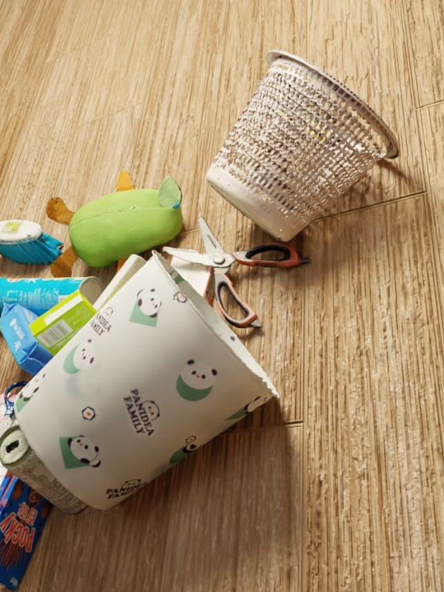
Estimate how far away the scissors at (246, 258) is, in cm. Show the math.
Opposite edges: (162, 248), (260, 318)
Physical span parallel to the image plane ~ 17.1 cm
Apparent span = sqrt((260 - 162)**2 + (318 - 248)**2) = 120 px
Focal length ~ 750 px
Depth = focal length * physical span / apparent span = 750 * 17.1 / 120 = 106.9 cm
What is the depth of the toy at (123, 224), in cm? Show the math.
Opposite edges: (51, 267), (182, 217)
Physical span parallel to the image plane ~ 23.0 cm
Apparent span = sqrt((182 - 51)**2 + (267 - 217)**2) = 140 px
Depth = focal length * physical span / apparent span = 750 * 23.0 / 140 = 123.2 cm
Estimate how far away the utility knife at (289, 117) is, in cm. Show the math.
Opposite edges: (269, 108), (334, 131)
Physical span parallel to the image plane ~ 11.2 cm
Apparent span = sqrt((334 - 269)**2 + (131 - 108)**2) = 69 px
Depth = focal length * physical span / apparent span = 750 * 11.2 / 69 = 121.7 cm
